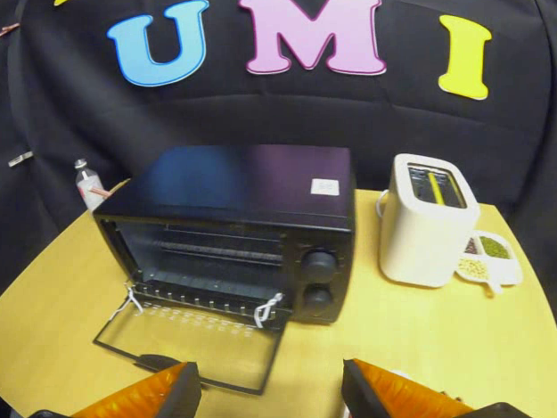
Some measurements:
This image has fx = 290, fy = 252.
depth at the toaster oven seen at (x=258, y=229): 29.2 cm.
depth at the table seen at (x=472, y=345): 30.1 cm.
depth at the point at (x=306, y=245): 29.5 cm.
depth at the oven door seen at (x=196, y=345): 34.5 cm.
